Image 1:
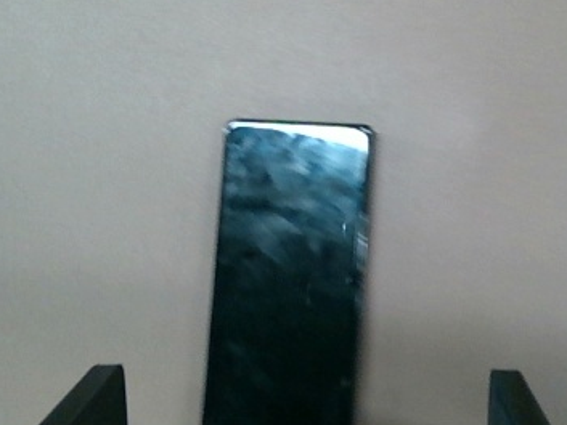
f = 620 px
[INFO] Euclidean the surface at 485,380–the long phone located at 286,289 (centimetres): 10.2
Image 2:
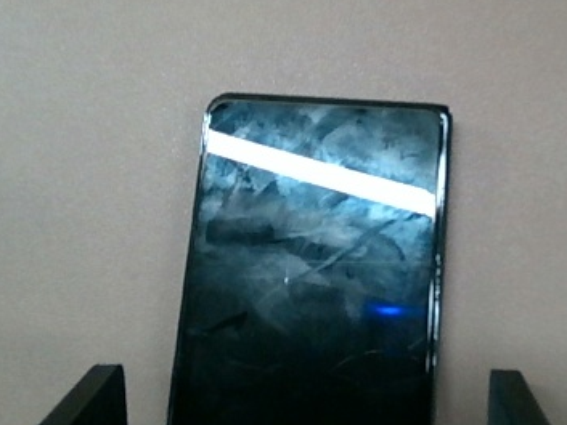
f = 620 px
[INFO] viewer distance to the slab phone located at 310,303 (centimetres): 17.4
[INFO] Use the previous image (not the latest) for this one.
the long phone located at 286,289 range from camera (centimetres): 29.9
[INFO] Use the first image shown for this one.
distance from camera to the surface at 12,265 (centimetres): 33.3
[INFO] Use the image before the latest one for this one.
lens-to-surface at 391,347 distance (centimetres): 29.7
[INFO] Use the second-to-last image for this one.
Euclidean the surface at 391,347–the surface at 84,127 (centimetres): 18.8
